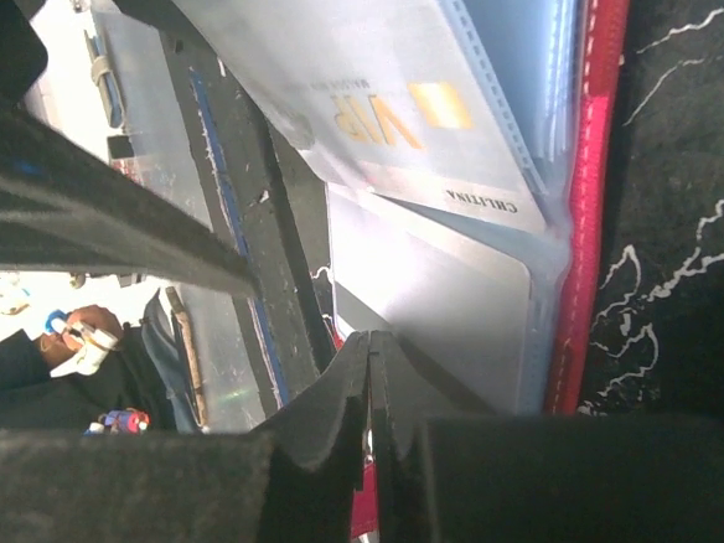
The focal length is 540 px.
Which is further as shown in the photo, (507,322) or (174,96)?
(174,96)

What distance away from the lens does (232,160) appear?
0.957 feet

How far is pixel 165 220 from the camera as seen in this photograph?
0.327 ft

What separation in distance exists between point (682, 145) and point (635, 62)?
0.01m

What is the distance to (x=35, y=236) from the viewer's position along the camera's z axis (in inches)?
4.74

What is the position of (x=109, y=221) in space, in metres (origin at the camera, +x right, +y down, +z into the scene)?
(-0.044, -0.009, 0.096)

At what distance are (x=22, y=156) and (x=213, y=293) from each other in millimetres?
347

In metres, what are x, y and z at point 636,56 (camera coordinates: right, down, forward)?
(0.040, -0.031, 0.076)

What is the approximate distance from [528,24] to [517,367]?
0.201 ft

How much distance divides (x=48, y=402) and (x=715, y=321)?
4.060 ft

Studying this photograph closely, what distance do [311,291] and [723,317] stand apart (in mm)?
180

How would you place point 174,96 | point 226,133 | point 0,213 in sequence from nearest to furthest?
point 0,213
point 226,133
point 174,96

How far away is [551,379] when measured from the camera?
0.10m

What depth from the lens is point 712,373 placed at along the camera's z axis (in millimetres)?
77

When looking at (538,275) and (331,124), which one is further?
(331,124)

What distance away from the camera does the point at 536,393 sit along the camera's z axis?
104 millimetres

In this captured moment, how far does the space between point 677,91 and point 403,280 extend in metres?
0.08

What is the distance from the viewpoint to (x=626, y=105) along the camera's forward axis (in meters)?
0.08

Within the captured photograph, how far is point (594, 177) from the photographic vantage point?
8.2 centimetres

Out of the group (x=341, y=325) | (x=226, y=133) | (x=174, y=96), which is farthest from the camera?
(x=174, y=96)

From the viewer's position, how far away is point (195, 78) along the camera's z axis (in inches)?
12.39

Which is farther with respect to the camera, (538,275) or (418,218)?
(418,218)

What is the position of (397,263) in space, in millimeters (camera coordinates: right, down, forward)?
(9, -2, 137)
